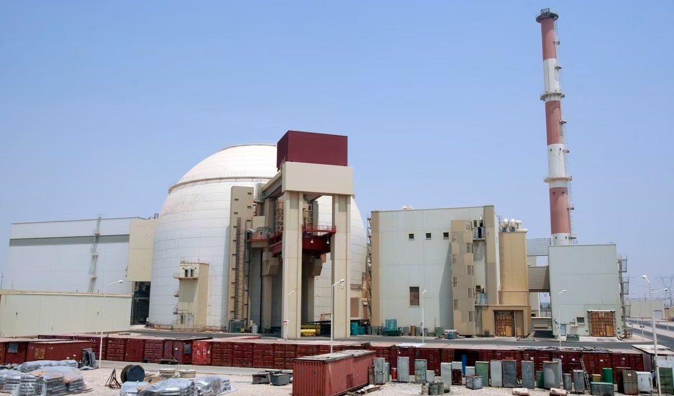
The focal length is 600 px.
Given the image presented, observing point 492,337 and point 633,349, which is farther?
point 492,337

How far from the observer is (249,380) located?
3872 cm

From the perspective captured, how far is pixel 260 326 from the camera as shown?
2911 inches

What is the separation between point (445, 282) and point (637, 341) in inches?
857

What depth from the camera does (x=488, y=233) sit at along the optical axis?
240 ft

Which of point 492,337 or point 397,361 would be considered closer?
point 397,361

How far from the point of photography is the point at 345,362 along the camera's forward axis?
33.7 meters

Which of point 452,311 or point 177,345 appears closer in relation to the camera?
point 177,345

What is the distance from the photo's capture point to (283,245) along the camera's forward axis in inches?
2495

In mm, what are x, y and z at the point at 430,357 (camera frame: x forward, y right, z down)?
(39312, 6160, 10526)

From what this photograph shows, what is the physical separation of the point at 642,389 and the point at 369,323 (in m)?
47.3

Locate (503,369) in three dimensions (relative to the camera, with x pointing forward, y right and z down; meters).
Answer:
(36.41, 10.16, 10.50)

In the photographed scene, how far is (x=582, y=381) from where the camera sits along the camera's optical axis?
34.4 meters

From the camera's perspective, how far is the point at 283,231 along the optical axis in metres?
63.5

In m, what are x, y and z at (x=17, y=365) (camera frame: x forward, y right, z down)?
(41.34, -22.16, 11.61)

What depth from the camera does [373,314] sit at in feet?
248

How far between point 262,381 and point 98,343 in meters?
19.6

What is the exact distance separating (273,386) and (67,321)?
40474mm

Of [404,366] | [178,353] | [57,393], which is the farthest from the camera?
[178,353]

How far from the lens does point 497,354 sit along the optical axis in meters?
37.9

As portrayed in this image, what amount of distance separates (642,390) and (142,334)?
2130 inches

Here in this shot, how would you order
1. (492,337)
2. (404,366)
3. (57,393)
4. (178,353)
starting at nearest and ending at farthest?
(57,393)
(404,366)
(178,353)
(492,337)

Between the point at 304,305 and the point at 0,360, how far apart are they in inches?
1445
